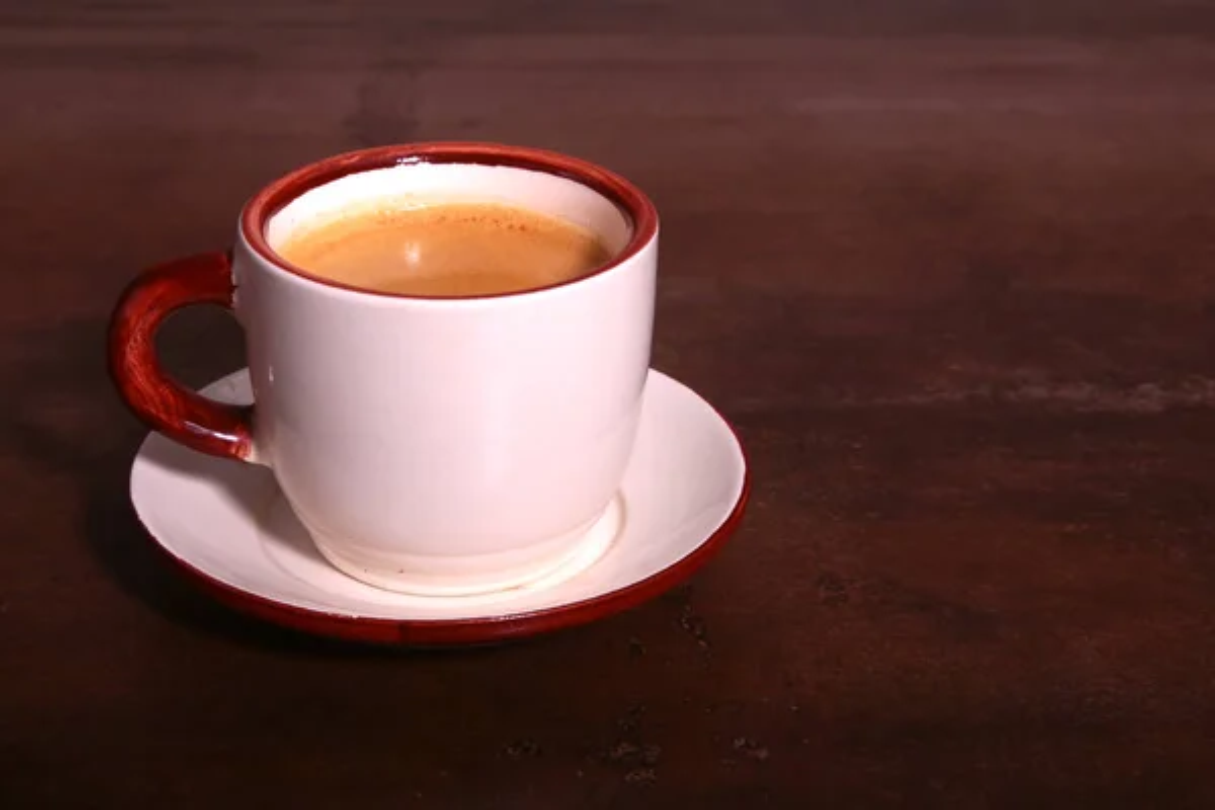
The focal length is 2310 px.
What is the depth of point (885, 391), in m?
0.603
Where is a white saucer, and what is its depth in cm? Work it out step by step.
Location: (327, 602)
Edges: (163, 547), (740, 517)
Span in the image = √((740 - 163)² + (547 - 517)²) = 578 px
Real span ≈ 12.7 cm
Distance = focal length × real span / span in the image = 2310 × 12.7 / 578 = 50.8 cm
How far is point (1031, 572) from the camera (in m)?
0.519
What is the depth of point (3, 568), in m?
0.511
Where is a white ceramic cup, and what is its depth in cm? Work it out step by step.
Location: (422, 371)
Edges: (110, 351), (640, 387)
Span in the image = √((640 - 110)² + (387 - 351)²) = 531 px
Real span ≈ 11.2 cm
Distance = focal length × real span / span in the image = 2310 × 11.2 / 531 = 48.7 cm
